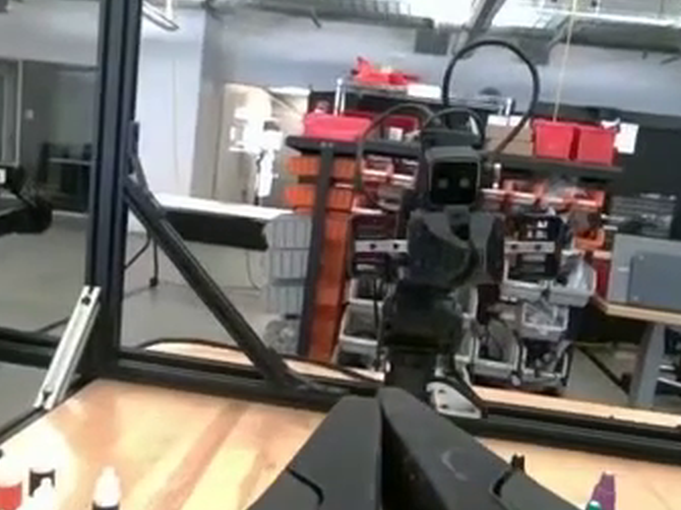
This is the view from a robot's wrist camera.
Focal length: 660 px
[request] Check: pixel 127,472 nearer than 1300mm to camera? Return a boolean.
[reply] true
[request] i need the depth for pixel 116,352
Use a full sentence.
[reply] From the lens, pixel 116,352 is about 757mm away.
[request] Give me the depth of pixel 232,68. Use a full sentence.
[reply] The distance between the lens and pixel 232,68 is 4966mm.
[request] Camera-to-pixel 279,100 range? Use a full sentence.
[reply] Pixel 279,100 sits 4937mm from the camera.
[request] If I drew a straight line from pixel 279,100 to pixel 169,348, how long would it be? Use a full sentence.
[reply] Pixel 169,348 lies at a distance from pixel 279,100 of about 4269mm.
